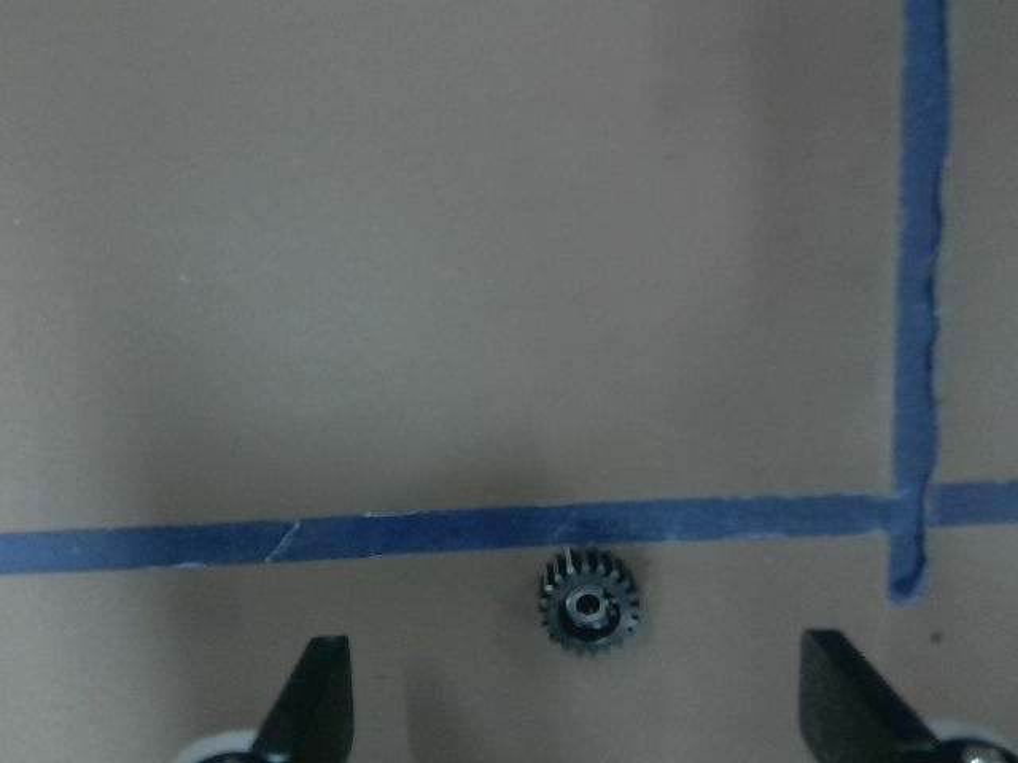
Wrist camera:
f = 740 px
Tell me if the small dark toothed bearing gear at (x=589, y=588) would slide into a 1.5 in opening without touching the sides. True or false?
true
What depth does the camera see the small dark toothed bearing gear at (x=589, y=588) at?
around 16 cm
